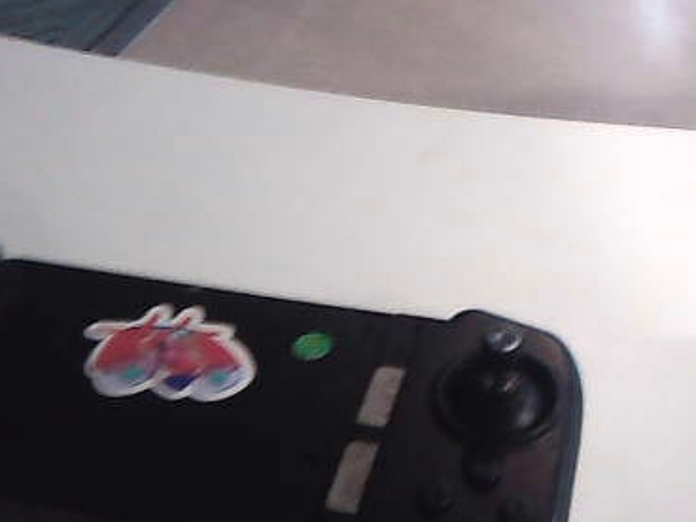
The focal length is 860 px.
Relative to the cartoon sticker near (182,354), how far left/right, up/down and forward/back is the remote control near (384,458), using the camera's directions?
5.6 cm right; 2.4 cm down; 3.4 cm back
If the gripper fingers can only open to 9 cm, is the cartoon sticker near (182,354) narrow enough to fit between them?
yes
